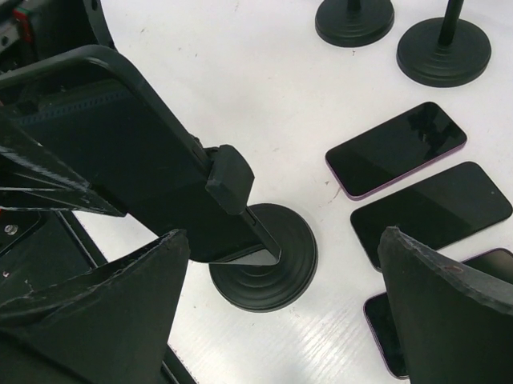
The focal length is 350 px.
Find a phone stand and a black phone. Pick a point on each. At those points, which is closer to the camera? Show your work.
Phone stand: at (444, 44), depth ~ 42.8 cm
Black phone: at (496, 263), depth ~ 31.2 cm
Depths: 31.2 < 42.8
Closer: black phone
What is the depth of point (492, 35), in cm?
44.6
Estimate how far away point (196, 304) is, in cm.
35.0
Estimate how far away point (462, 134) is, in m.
0.378
